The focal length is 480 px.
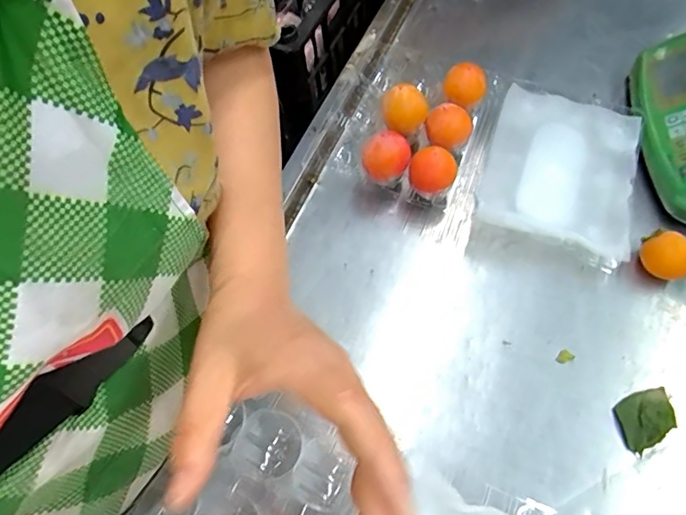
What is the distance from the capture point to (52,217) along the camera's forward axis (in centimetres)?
17.8

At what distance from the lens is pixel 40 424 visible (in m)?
0.249

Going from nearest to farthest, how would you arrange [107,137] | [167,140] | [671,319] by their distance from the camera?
[107,137]
[167,140]
[671,319]

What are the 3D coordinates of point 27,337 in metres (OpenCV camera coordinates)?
(-0.109, 0.028, 0.177)

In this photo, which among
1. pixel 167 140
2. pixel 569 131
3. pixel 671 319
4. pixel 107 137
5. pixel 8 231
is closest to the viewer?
pixel 8 231

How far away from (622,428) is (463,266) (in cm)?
19.1

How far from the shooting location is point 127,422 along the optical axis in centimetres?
28.2

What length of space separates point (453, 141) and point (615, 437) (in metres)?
0.304

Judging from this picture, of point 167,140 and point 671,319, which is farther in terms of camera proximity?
point 671,319

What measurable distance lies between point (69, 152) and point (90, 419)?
0.481 feet

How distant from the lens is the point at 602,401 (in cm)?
38.4

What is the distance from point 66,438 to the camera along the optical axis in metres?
0.253

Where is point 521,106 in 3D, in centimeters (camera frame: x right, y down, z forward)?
(19.8, -16.6, 51.5)

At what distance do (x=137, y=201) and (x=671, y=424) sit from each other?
41.7 centimetres

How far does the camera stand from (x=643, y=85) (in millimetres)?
518

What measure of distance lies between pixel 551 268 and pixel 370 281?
176 mm

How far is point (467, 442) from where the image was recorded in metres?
0.374

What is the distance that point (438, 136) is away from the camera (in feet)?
1.584

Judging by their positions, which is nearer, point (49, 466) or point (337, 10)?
point (49, 466)

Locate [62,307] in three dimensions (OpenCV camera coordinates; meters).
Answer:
(-0.101, 0.018, 0.183)

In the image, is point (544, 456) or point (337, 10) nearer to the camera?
point (544, 456)

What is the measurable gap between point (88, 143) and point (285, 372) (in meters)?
0.116

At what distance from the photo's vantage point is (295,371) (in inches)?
7.99
